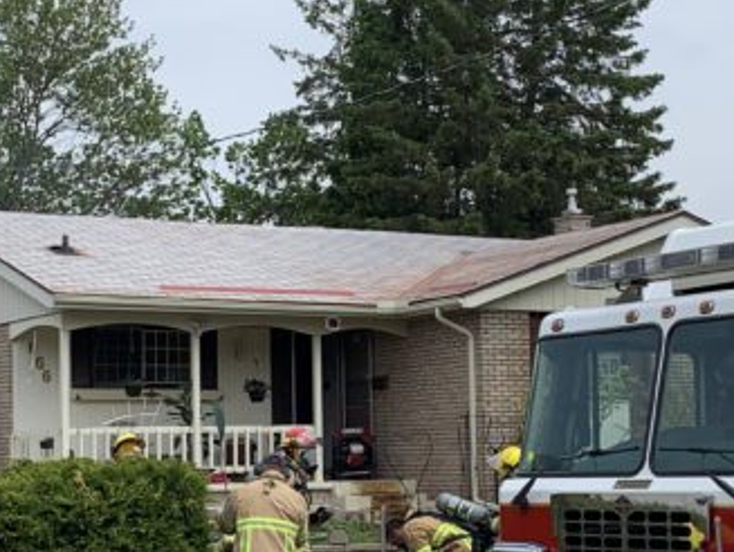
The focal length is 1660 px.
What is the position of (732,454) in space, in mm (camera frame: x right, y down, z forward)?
(1407, 687, 6417)

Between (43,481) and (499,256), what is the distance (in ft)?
47.7

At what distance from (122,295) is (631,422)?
13.8m

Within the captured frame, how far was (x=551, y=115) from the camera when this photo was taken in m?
44.7

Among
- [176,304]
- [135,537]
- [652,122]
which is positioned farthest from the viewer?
[652,122]

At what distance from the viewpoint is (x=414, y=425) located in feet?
74.4

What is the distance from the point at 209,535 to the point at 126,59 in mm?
43479

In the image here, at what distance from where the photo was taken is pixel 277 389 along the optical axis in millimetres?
23535

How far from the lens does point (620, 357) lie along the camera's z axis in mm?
7111

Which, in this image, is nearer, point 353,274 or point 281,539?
point 281,539

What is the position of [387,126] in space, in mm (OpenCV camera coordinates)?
(527, -3936, 44054)

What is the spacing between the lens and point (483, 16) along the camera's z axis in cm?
4529

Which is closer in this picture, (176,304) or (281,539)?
(281,539)

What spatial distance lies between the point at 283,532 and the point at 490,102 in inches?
1311

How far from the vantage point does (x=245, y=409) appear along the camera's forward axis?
23174 millimetres

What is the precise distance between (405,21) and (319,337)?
79.7 feet

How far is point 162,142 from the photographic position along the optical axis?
5293 centimetres

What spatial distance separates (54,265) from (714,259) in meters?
15.4

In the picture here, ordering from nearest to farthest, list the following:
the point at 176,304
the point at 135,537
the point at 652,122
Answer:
the point at 135,537
the point at 176,304
the point at 652,122

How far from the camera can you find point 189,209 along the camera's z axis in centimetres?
5261

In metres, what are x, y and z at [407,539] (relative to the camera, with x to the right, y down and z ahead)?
(0.27, 1.76, 11.08)

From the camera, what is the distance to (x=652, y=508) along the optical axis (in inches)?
254
